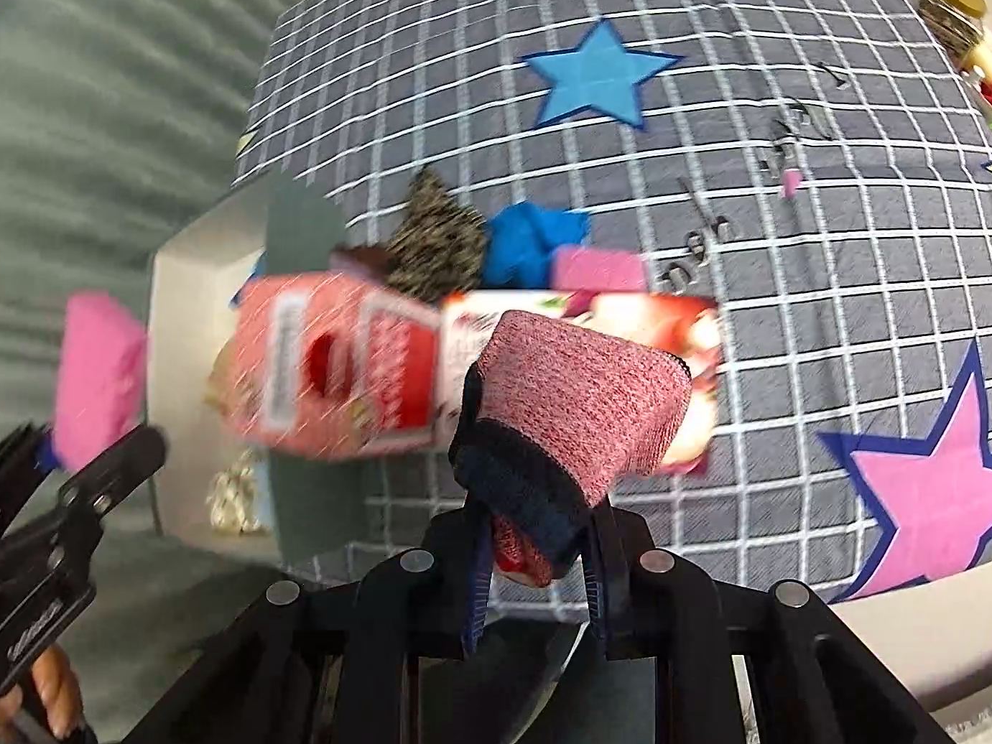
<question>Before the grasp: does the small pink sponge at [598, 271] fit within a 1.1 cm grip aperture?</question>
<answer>no</answer>
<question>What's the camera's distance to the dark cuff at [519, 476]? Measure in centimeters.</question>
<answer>9.0 cm</answer>
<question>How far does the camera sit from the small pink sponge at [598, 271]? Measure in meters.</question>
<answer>0.224 m</answer>
